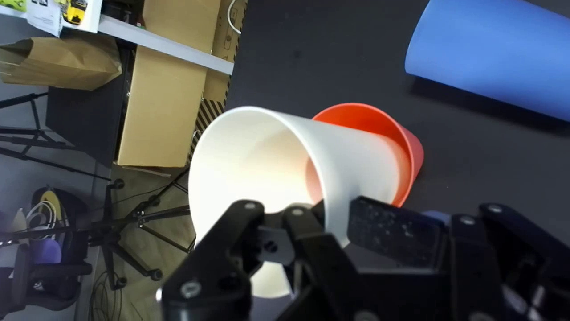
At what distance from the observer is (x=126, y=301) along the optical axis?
2.072 metres

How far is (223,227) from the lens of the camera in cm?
11.6

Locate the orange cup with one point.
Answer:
(414,156)

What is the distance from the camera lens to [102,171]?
6.805 feet

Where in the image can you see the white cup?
(352, 147)

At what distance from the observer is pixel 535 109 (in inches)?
10.38

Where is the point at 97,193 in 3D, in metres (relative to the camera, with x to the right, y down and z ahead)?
(-1.213, 0.199, 2.093)

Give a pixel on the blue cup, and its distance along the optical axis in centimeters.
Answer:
[490,58], 25.7 centimeters

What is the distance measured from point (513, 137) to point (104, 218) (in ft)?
7.286

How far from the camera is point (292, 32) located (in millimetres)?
446

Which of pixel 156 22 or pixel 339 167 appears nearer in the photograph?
pixel 339 167

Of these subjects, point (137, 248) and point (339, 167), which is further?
point (137, 248)

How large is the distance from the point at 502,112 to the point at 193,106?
1201mm

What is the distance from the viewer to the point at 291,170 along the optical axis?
23.2 centimetres

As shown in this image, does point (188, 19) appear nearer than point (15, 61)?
No

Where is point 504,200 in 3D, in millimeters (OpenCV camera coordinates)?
(204, 36, 307)

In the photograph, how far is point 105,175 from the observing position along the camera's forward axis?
82.64 inches

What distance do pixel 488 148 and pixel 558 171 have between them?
0.183 feet

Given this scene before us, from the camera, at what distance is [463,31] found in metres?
0.259

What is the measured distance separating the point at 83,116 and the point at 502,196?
147.4cm
